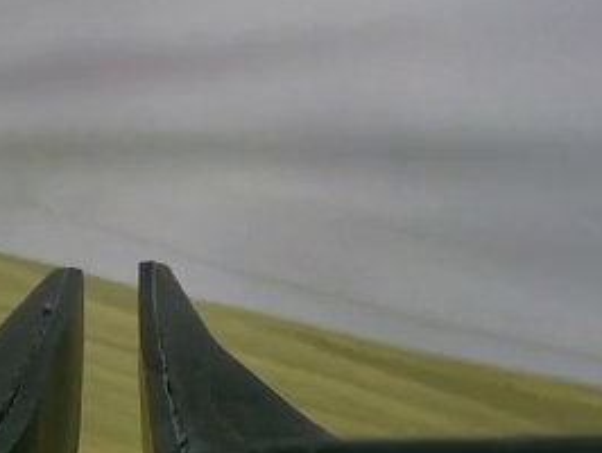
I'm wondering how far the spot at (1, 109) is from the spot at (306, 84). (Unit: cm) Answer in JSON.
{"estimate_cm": 7.7}
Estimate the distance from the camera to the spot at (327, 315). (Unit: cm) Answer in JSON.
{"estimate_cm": 22.4}
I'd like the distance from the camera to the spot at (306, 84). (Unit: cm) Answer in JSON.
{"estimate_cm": 20.4}
